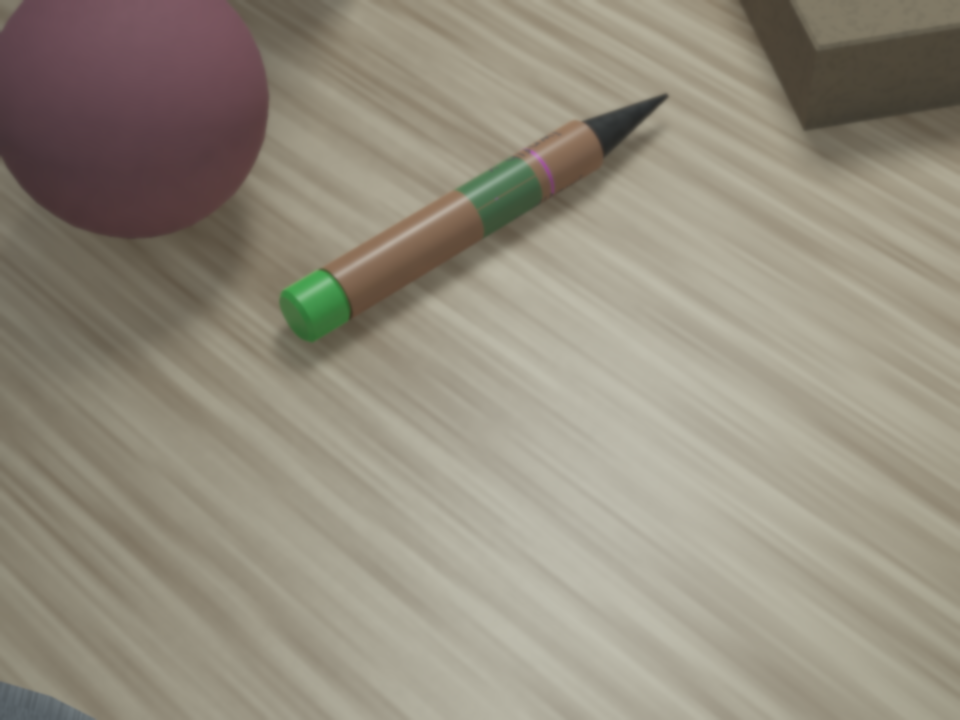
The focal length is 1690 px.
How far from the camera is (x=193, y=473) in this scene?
321mm

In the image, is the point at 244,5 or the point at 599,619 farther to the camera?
the point at 244,5

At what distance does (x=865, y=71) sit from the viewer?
0.366 meters

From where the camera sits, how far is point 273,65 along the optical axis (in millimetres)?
397

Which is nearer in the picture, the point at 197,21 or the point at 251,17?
the point at 197,21

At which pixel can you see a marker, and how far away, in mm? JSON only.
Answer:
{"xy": [455, 221], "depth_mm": 347}

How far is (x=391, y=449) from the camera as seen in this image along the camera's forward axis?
32.3 cm

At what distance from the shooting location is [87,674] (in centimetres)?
29.3

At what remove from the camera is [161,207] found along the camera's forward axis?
334 mm

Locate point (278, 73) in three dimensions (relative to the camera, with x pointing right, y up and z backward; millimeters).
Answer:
(-47, 67, -395)

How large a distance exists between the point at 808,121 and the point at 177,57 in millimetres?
140

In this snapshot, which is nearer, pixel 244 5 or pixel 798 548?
pixel 798 548

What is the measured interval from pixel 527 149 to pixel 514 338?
4.5 centimetres

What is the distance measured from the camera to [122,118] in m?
0.320

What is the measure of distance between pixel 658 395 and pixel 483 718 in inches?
3.05

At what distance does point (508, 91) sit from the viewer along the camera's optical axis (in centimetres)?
38.9

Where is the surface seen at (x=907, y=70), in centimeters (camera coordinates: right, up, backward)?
(9.3, 6.3, -36.9)

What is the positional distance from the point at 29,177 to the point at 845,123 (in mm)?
177
